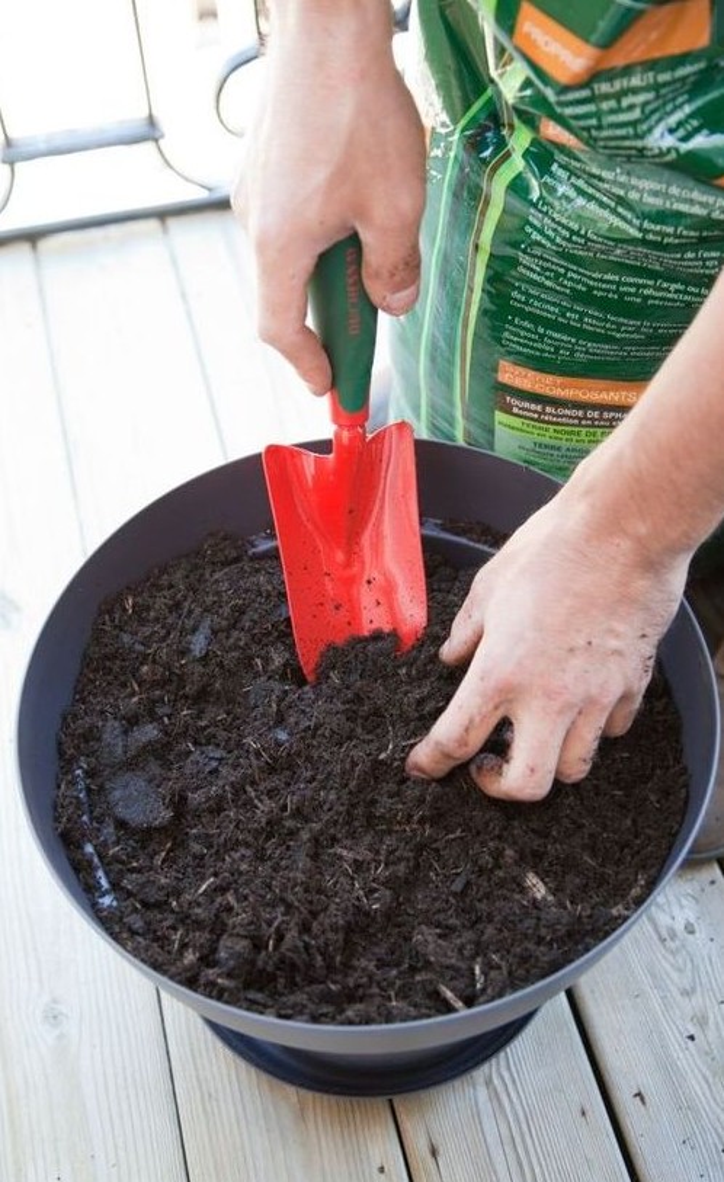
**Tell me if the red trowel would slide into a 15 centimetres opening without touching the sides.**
Yes

